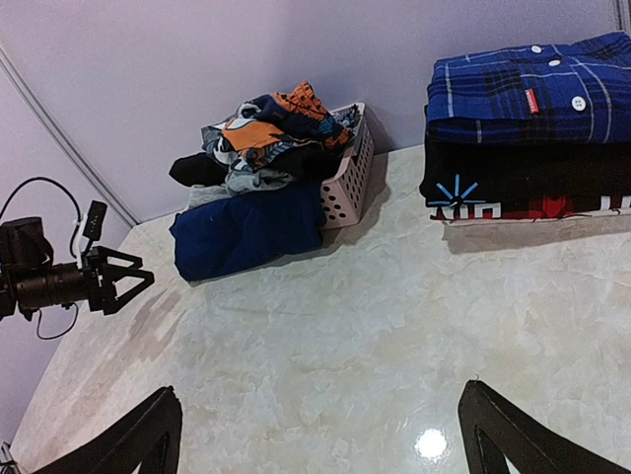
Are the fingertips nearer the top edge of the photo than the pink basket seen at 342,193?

No.

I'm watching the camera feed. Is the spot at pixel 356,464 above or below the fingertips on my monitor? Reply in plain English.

The spot at pixel 356,464 appears below the fingertips in the photo.

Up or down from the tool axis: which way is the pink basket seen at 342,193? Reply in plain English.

In the end effector's frame, the vertical direction toward the pink basket seen at 342,193 is down.

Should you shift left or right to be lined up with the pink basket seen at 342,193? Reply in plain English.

Right, I think.

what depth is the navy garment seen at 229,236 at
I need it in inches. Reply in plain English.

About 17.8 inches.

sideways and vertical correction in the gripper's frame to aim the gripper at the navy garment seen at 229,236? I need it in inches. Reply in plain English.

The alignment correction needed for the navy garment seen at 229,236 in gripper coordinates is 4.7 inches left and 4.1 inches down.

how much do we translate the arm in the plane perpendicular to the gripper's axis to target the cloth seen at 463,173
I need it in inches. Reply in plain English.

5.2 inches right and 0.8 inches up, then it's aligned.

